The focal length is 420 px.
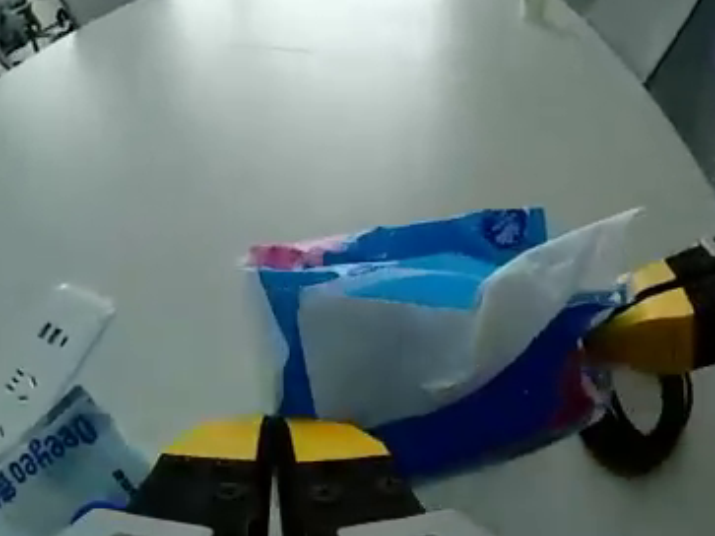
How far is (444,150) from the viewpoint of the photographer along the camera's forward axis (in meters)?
0.360

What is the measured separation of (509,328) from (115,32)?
0.876m

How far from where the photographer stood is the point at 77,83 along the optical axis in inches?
18.94

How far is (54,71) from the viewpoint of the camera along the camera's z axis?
52.9 cm

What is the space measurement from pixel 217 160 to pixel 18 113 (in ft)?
1.346

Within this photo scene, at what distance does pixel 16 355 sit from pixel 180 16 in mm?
706

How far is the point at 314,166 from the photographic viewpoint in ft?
1.127

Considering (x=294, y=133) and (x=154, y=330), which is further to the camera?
(x=294, y=133)

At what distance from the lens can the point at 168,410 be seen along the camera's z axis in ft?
0.693

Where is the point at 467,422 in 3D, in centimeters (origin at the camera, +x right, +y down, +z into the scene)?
(3.6, 4.9, 12.3)

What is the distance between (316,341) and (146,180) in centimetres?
30.3

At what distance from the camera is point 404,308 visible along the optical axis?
0.108 meters

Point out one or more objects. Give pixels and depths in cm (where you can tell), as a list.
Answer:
- blue tissue pack [424, 332]: 10.9 cm
- large white table [335, 95]: 42.0 cm
- white power strip [0, 420]: 18.7 cm
- black ring [645, 426]

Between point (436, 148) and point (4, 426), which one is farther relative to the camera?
point (436, 148)

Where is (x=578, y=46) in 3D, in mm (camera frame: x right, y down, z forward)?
(416, -376, 600)

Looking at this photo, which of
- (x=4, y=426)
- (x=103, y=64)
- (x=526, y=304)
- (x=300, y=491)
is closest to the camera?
(x=300, y=491)

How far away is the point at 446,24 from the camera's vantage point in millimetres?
589

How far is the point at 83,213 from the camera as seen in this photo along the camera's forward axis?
307 mm
